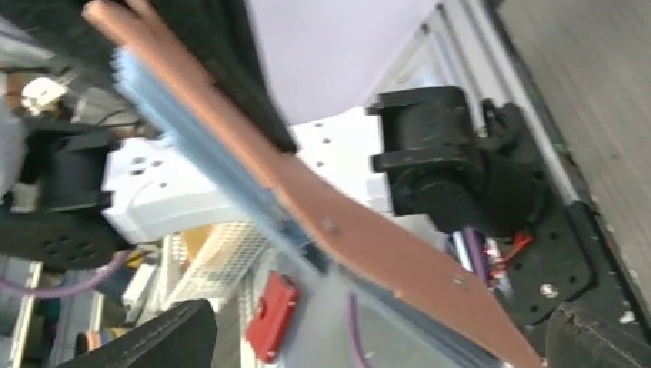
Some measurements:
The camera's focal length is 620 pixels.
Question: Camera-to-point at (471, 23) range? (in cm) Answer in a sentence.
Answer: It's roughly 64.3cm from the lens.

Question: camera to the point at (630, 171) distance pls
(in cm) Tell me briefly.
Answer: Roughly 41.4cm.

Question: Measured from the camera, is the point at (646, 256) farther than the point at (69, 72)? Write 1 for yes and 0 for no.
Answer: 1

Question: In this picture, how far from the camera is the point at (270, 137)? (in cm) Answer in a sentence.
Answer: The depth is 20.7cm.

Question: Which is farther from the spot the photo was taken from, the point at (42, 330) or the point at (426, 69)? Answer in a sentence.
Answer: The point at (42, 330) is farther.

